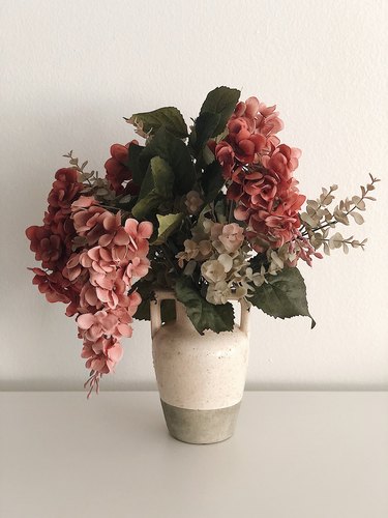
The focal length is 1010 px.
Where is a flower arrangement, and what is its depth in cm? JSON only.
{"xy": [184, 226], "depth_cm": 141.3}
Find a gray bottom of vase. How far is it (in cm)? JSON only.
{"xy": [201, 424], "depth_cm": 144.2}
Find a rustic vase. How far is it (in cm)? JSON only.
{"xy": [199, 374], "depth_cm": 141.5}
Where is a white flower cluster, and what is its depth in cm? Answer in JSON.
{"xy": [220, 260], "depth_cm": 132.3}
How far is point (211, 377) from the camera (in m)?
1.418
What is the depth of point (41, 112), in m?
1.635
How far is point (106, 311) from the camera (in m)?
1.300
